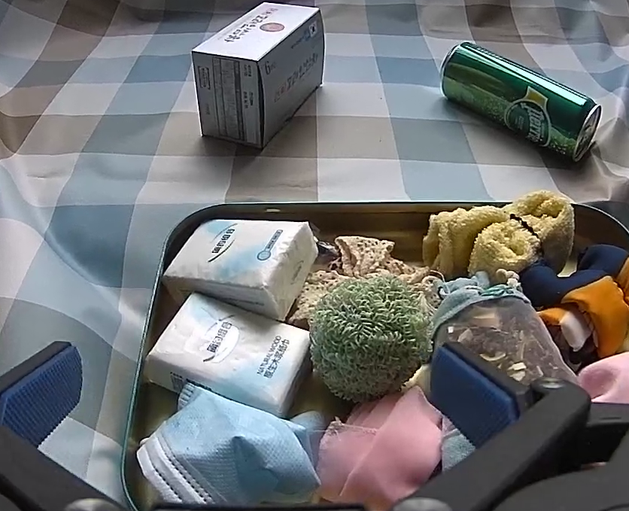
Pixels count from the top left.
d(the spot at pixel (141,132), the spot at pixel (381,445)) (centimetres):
32.8
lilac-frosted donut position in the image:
can't see any lilac-frosted donut
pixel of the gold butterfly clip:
no gold butterfly clip visible
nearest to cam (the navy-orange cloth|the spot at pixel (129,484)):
spot at pixel (129,484)
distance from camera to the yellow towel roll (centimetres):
32.4
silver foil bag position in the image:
can't see any silver foil bag
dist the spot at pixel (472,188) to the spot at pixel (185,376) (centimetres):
25.1
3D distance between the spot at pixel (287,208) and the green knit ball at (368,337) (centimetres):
12.6
